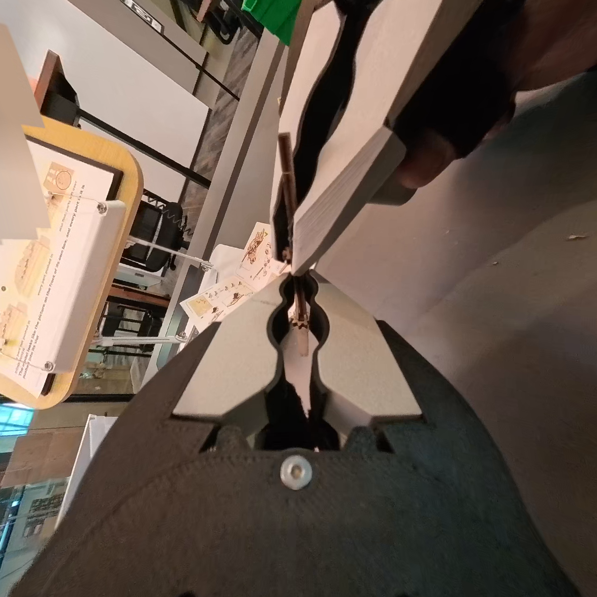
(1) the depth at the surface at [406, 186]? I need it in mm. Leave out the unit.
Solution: 105
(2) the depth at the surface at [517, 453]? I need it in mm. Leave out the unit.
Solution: 117
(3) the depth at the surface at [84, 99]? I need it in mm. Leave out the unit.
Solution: 3249
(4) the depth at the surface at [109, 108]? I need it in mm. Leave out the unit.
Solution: 3401
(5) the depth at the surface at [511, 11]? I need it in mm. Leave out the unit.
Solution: 62
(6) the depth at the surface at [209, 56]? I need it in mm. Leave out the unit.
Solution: 4598
